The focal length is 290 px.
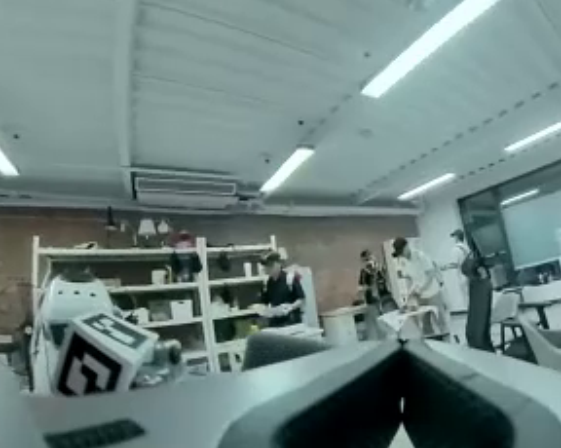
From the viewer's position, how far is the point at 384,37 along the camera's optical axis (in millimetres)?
1918

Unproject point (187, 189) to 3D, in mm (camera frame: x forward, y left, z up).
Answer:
(4070, 1217, 426)

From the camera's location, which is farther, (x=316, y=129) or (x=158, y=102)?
(x=316, y=129)

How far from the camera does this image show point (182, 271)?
3.978 m

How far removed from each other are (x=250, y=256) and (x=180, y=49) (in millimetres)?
2928

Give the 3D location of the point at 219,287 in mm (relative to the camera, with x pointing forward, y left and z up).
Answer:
(4134, 828, -829)

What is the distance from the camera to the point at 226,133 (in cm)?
338.2

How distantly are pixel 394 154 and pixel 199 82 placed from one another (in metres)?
2.803

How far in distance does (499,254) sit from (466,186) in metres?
1.229

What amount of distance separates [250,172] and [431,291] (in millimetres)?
2997

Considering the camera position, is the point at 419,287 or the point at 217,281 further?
the point at 217,281

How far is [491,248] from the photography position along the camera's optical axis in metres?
3.656

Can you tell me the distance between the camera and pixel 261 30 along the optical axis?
6.452 feet

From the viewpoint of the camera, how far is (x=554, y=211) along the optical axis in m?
3.126

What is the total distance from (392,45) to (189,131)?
7.478 feet

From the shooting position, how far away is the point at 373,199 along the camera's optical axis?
4.905 meters

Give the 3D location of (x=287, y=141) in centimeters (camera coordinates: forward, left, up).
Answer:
(360.2, -5.1, 99.8)

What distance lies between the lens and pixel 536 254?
3344 millimetres

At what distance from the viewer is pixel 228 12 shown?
1824mm

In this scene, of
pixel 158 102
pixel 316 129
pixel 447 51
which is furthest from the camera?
pixel 316 129

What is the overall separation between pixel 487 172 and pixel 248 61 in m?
3.690

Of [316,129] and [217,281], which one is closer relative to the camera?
[316,129]

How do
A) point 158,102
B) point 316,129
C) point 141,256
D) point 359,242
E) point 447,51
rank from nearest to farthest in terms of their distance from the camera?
point 447,51 → point 158,102 → point 316,129 → point 141,256 → point 359,242
